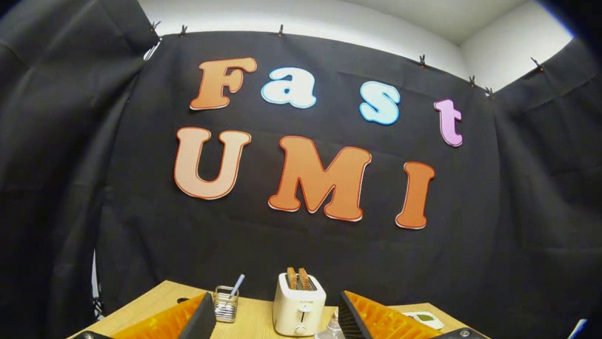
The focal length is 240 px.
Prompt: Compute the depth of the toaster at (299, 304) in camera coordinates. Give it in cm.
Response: 50.4

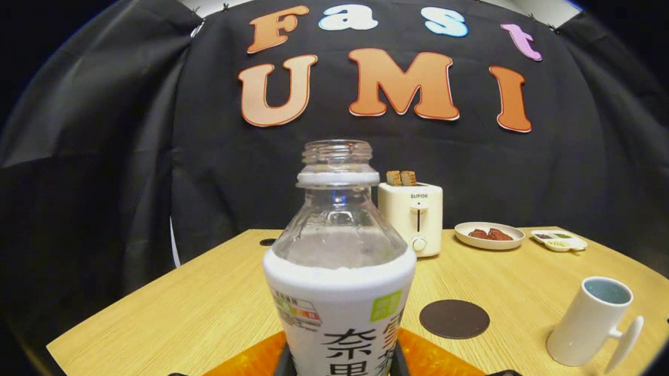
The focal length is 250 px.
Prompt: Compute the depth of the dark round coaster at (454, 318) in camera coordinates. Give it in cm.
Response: 22.6

